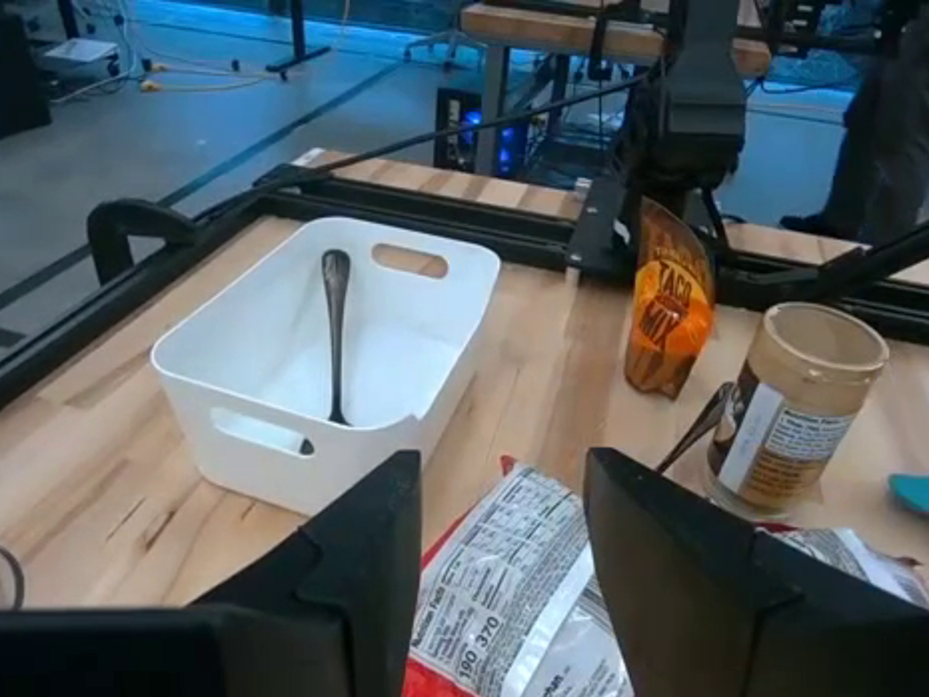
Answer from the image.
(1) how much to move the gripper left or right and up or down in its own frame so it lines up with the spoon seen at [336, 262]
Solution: left by 9.4 centimetres; down by 3.3 centimetres
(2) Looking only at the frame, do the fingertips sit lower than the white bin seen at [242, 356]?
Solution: yes
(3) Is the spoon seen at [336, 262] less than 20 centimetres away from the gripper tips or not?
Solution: no
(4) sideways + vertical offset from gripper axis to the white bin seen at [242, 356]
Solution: left by 14.0 centimetres; down by 7.4 centimetres
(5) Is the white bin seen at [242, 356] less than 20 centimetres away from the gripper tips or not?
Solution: no
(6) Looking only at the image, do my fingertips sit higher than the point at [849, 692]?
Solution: yes
